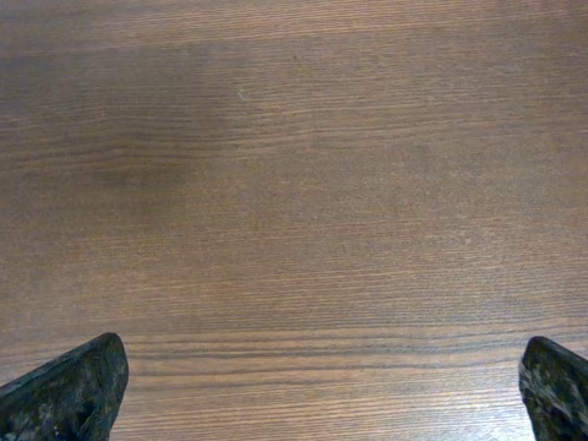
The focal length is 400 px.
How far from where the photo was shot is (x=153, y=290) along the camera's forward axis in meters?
0.298

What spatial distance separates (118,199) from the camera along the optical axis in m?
0.314

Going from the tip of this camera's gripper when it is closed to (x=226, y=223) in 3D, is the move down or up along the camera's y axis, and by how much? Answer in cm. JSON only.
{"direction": "up", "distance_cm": 3.2}

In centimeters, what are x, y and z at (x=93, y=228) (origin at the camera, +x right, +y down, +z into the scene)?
(-15.0, 0.6, 31.0)

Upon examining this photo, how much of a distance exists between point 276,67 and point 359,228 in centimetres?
14.9

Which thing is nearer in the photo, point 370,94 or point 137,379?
point 137,379

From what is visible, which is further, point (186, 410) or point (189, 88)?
point (189, 88)

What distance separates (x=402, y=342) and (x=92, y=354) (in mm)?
234

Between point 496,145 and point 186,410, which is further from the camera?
point 496,145

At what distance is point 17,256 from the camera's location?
12.20 inches

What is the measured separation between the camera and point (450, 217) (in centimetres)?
29.3

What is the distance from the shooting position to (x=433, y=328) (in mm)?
279

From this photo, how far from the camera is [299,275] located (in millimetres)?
293

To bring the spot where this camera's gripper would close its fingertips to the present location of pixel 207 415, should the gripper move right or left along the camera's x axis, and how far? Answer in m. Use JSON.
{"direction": "left", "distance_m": 0.066}

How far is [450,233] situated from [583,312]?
111 millimetres

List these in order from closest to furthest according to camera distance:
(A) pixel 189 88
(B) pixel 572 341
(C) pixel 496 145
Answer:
(B) pixel 572 341 → (C) pixel 496 145 → (A) pixel 189 88

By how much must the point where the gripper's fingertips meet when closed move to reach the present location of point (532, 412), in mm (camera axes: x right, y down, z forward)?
(48, 10, -8)

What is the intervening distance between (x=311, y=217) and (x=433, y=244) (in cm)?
9.3

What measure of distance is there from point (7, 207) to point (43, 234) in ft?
0.121

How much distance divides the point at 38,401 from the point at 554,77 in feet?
1.256

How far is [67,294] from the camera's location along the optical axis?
0.301m

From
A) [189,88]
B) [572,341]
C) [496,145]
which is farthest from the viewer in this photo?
[189,88]

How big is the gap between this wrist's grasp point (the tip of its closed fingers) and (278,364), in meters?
0.199

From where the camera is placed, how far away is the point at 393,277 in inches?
11.32

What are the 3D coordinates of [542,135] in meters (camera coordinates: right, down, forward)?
(0.198, -0.068, 0.301)

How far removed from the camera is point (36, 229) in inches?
12.33

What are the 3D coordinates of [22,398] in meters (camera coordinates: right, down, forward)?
(-0.044, 0.029, 0.068)
